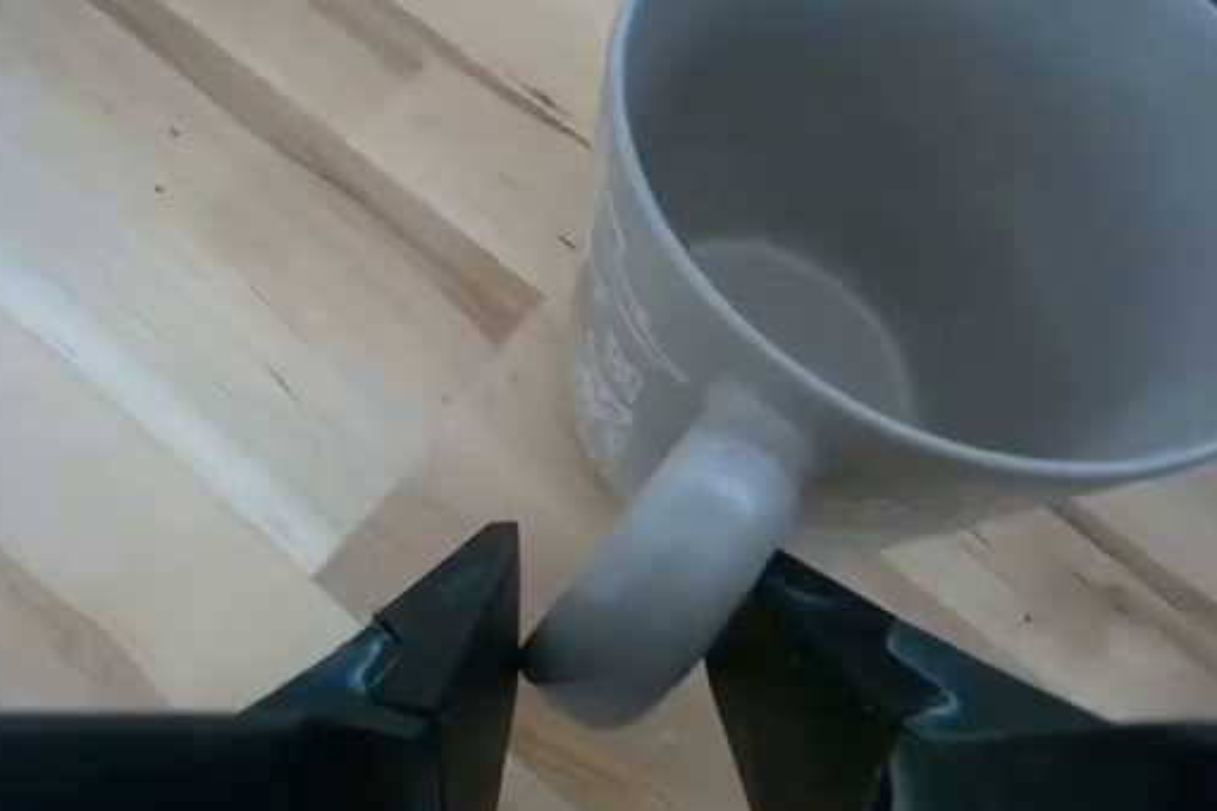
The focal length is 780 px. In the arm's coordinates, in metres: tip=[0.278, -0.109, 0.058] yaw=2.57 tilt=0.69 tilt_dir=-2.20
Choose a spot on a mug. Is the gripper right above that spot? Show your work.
Mug: pixel (936, 311)
Spot straight below the gripper: (605, 553)
Gap right in the image ≈ 0.079 m
Gap up in the image ≈ 0.059 m
Image right, in the arm's axes = (cos(yaw), sin(yaw)) = (cos(2.57), sin(2.57)) = (-0.841, 0.541)
Image up, in the arm's axes = (-sin(yaw), cos(yaw)) = (-0.541, -0.841)
Move = gap right * image right + gap up * image up = 0.079 * (-0.841, 0.541) + 0.059 * (-0.541, -0.841) = (-0.098, -0.007) m
New position = tip + move = (0.278, -0.109) + (-0.098, -0.007) = (0.180, -0.116) m
Length of the move = sqrt((-0.098)^2 + (-0.007)^2) = 0.098 m
Lined up (within 0.02 m)? 0.098 >= 0.02, so no
